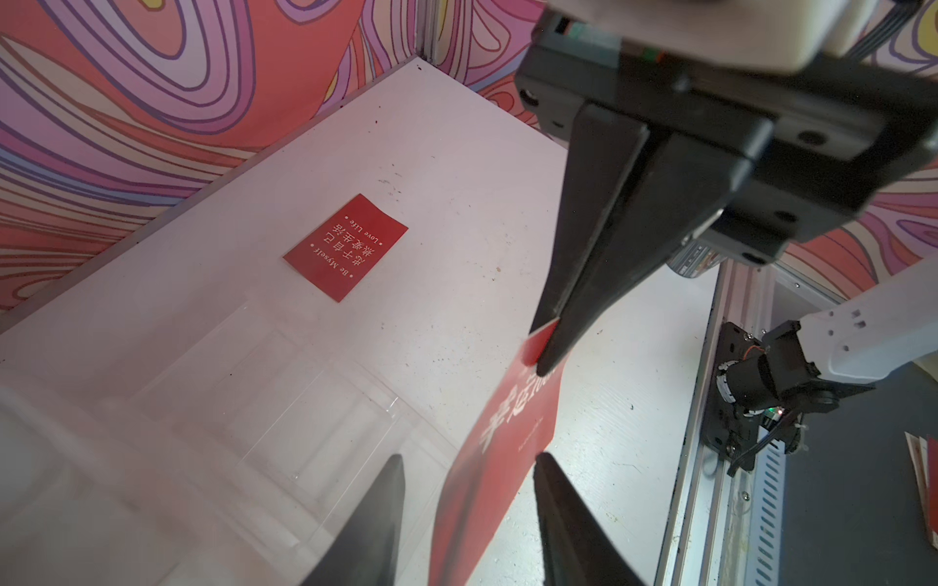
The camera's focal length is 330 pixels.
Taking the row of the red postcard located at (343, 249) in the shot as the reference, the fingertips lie below it.
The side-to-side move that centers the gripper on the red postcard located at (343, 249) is 0.176 m to the left.
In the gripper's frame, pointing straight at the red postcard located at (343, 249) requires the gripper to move down.
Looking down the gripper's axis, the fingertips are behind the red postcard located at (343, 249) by 0.367 m.
